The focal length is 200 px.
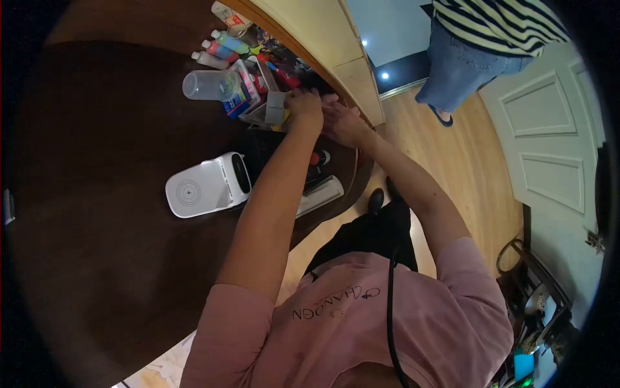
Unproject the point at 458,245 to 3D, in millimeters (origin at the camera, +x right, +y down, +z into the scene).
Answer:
(209, 74, 210)

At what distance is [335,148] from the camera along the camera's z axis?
53.7 cm

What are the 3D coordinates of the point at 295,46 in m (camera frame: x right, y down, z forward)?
(-0.019, -0.218, 0.238)

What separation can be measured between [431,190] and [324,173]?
31.8cm

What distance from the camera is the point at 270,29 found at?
183 mm

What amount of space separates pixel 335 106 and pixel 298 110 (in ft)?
0.53

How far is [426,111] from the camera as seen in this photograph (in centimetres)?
100.9

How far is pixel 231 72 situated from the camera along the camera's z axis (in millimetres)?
429

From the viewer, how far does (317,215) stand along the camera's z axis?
58.7 cm

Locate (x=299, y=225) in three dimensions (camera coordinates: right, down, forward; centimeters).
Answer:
(-2.5, 9.9, 59.9)

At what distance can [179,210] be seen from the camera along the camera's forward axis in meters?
0.27

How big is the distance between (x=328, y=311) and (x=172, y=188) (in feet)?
0.97

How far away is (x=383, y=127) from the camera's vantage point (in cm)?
114.5

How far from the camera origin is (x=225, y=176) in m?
0.33

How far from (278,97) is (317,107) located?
151mm

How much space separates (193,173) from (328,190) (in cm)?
32.5

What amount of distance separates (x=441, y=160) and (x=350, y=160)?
90.2cm

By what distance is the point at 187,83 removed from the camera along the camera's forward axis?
329mm
